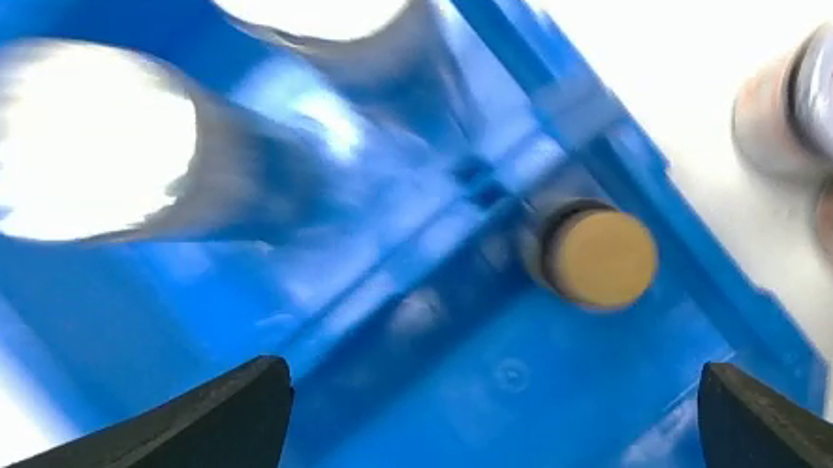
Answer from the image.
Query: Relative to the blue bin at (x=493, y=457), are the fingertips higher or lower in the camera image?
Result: Higher
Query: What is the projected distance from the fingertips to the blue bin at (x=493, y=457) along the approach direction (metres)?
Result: Approx. 0.096 metres
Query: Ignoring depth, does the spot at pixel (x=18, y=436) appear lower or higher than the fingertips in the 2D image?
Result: Lower
